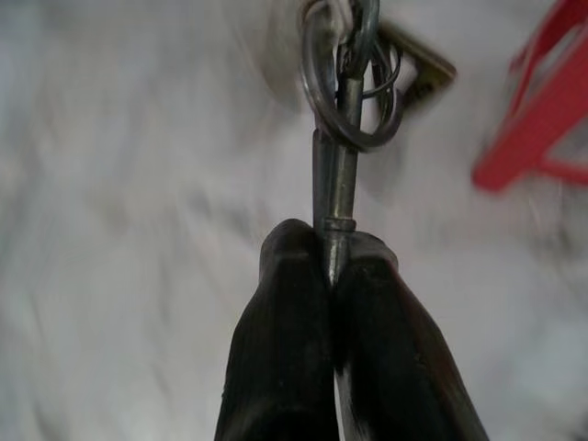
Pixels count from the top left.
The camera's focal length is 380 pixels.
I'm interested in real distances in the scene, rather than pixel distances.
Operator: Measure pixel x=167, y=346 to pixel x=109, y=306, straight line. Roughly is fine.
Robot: 17cm
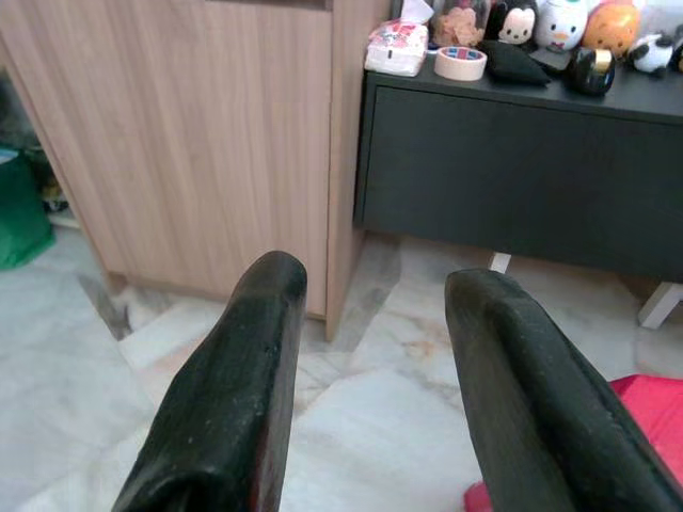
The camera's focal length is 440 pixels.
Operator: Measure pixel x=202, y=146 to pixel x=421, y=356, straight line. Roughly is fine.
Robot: 65cm
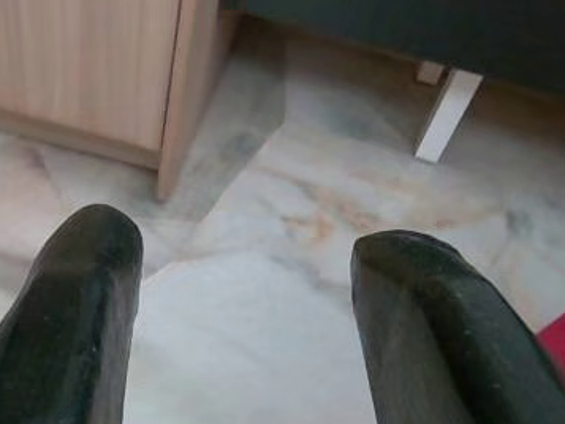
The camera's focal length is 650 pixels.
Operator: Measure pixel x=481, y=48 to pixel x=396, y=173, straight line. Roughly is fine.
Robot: 26cm
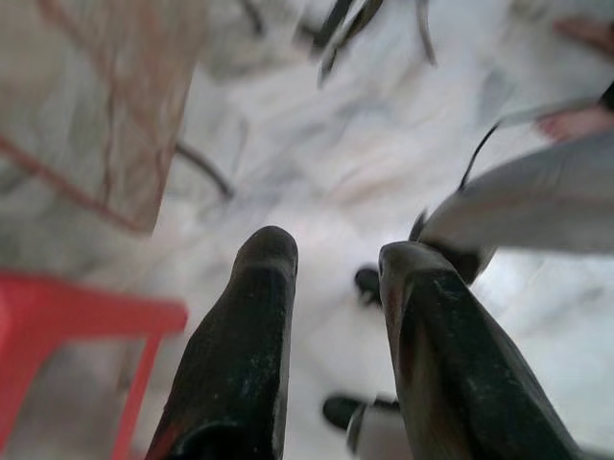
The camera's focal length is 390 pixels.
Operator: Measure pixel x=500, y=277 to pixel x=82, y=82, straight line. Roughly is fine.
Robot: 83cm
